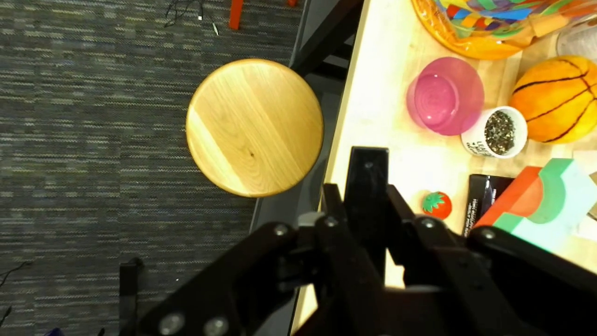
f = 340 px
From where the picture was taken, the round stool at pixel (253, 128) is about 84 cm away.
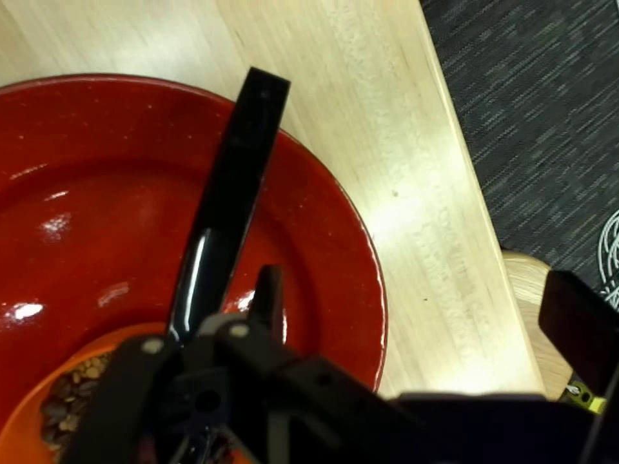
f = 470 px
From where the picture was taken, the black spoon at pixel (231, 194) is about 18 cm away.
